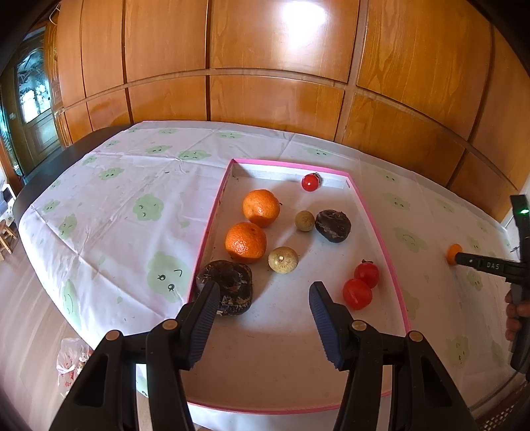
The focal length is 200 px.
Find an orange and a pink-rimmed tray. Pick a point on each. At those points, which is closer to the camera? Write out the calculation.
Orange: pixel (260, 204), depth: about 21.1 cm
Pink-rimmed tray: pixel (264, 361), depth: about 13.8 cm
Comparison: 13.8 < 21.1
Closer: pink-rimmed tray
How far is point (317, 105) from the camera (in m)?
0.427
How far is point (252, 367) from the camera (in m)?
0.134
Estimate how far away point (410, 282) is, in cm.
20.2
